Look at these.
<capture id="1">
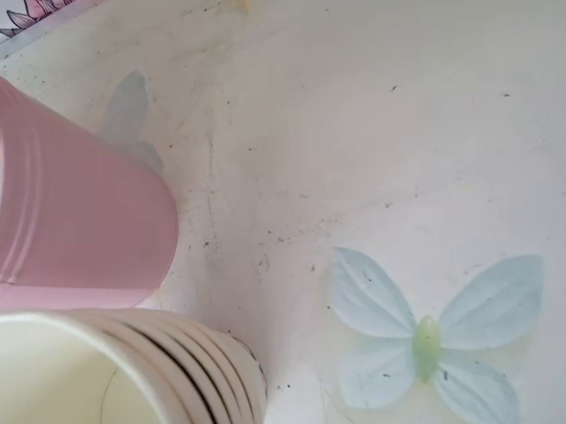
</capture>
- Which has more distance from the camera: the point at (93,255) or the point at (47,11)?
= point at (47,11)
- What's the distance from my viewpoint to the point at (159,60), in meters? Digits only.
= 0.320
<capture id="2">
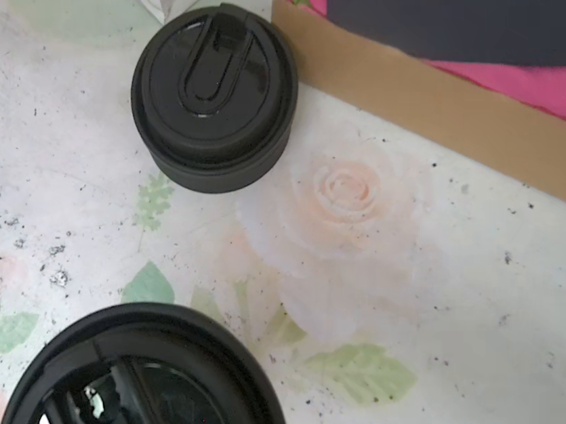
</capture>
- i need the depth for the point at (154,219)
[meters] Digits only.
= 0.255
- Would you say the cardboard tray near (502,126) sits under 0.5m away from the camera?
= Yes.
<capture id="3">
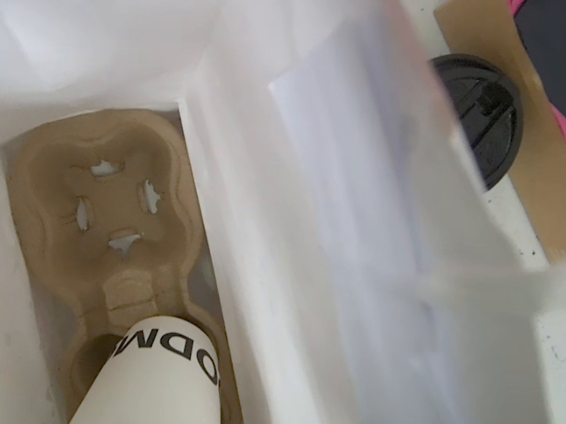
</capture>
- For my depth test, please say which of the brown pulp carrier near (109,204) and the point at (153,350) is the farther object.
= brown pulp carrier near (109,204)
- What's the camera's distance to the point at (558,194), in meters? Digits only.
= 0.339
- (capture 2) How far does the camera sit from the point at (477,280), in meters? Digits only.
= 0.261
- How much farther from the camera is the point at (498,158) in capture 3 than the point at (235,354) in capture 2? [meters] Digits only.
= 0.174
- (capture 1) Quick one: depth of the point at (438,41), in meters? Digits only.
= 0.289
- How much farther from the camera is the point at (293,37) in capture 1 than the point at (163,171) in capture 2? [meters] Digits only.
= 0.046
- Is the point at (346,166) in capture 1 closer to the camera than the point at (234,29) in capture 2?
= No.
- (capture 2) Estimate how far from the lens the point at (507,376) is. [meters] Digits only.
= 0.250
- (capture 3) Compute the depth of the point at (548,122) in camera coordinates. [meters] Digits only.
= 0.317
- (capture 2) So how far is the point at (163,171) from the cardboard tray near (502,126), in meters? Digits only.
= 0.173
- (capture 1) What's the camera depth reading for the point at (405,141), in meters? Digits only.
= 0.283
